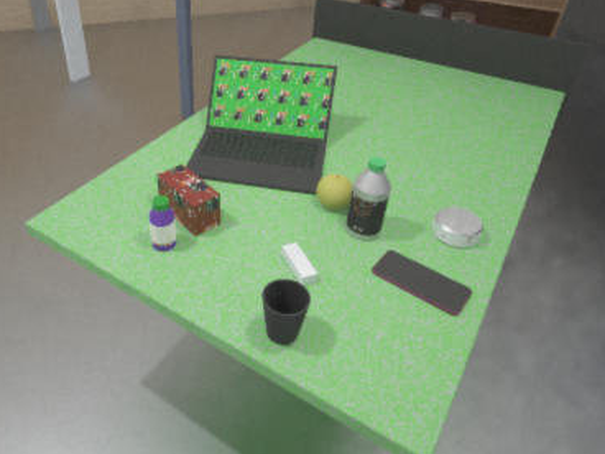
the block @ x=298, y=264 distance from lens (centimeters)	88.9
farther from lens, the spot at pixel x=342, y=84 or the box @ x=189, y=199	spot at pixel x=342, y=84
distance camera to the cup @ x=285, y=301 (centimeters)	79.7
estimated depth of the phone @ x=423, y=282 (centimeters)	90.9
the phone @ x=423, y=282 distance from the box @ x=189, y=199 (centimeters)	42.9
the spot at pixel x=278, y=155 z-depth (centimeters)	116.4
estimated depth of the spot at pixel x=477, y=446 (centimeters)	137.9
